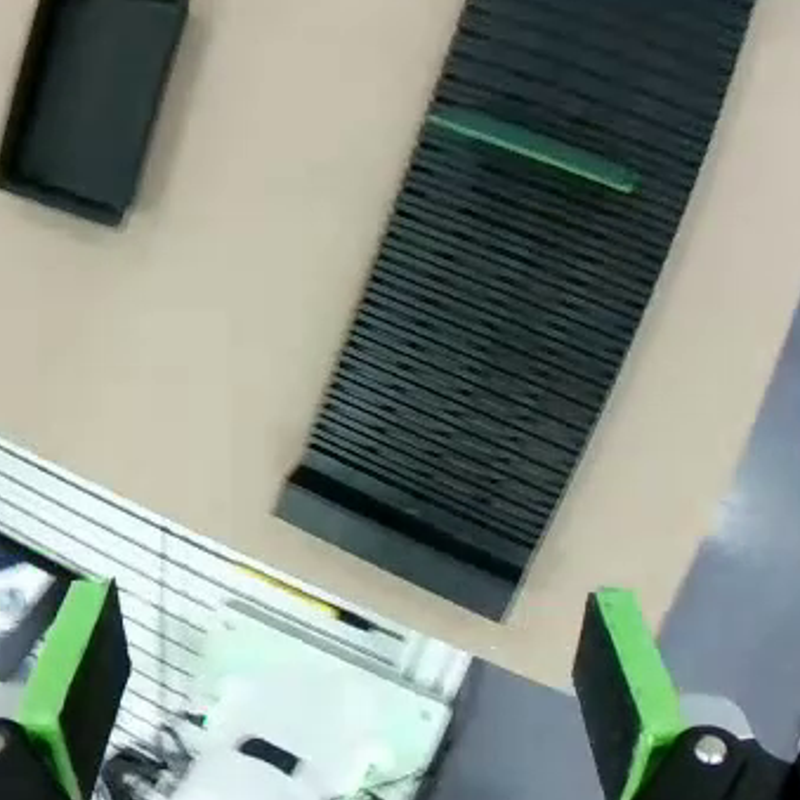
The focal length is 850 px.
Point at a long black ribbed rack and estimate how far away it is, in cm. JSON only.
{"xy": [605, 22], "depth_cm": 48.5}
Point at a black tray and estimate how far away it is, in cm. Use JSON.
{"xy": [100, 46], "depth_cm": 62.6}
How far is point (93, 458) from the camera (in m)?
0.685
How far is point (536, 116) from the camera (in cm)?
51.0
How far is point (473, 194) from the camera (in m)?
0.530
